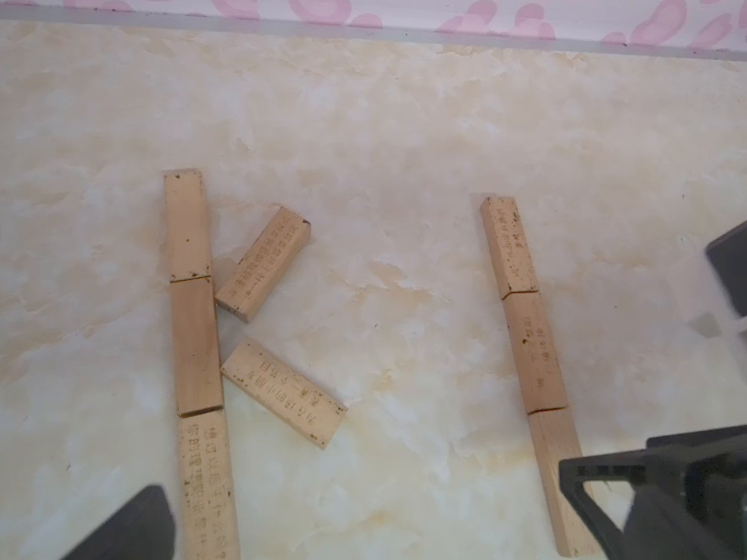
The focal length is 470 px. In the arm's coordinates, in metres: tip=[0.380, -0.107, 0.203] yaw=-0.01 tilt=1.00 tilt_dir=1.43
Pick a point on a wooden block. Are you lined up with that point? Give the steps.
Wooden block: pixel (267, 379)
Going straight down, the gripper lands at: (327, 523)
Gap right in the picture: about -0.042 m
Gap up in the picture: about 0.070 m
Picture right, in the arm's axes = (cos(yaw), sin(yaw)) = (cos(-0.01), sin(-0.01)) = (1.000, -0.010)
Picture up, in the arm's axes = (-sin(yaw), cos(yaw)) = (0.010, 1.000)
Move = gap right * picture right + gap up * picture up = -0.042 * (1.000, -0.010) + 0.070 * (0.010, 1.000) = (-0.041, 0.070) m
Target = tip + move = (0.380, -0.107) + (-0.041, 0.070) = (0.339, -0.037) m
Length of the move = sqrt((-0.041)^2 + 0.070^2) = 0.081 m
Lined up (within 0.02 m)? 0.081 >= 0.02, so no
